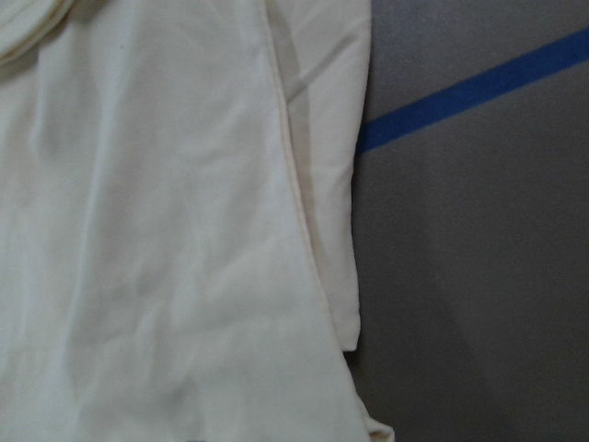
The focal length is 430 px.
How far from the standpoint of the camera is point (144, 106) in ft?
0.531

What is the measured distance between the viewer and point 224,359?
0.160 metres

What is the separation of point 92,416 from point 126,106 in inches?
4.96

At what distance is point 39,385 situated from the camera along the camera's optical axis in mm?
179

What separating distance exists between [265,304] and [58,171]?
103mm

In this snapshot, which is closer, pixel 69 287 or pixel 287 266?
pixel 287 266

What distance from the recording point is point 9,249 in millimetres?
189

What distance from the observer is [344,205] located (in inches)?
6.05

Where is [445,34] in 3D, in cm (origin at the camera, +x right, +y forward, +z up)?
(5.4, 15.2, 6.6)

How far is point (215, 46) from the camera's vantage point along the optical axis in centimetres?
16.3

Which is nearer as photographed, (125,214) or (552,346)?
(552,346)

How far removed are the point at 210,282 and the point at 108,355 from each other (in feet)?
0.179

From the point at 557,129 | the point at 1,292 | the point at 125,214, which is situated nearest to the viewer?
the point at 557,129

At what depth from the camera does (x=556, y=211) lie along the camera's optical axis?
0.145 metres

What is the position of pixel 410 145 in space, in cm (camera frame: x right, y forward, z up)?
(4.2, 15.6, 2.7)

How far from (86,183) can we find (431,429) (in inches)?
6.46

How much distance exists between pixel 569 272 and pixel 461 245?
0.036m

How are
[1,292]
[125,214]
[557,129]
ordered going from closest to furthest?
[557,129], [125,214], [1,292]

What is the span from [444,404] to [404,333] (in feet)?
0.095

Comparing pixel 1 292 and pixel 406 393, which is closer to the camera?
pixel 406 393

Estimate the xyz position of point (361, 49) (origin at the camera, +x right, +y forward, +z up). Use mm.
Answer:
(24, 155, 62)

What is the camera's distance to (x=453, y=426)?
154 mm

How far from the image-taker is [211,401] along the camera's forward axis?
0.164 meters
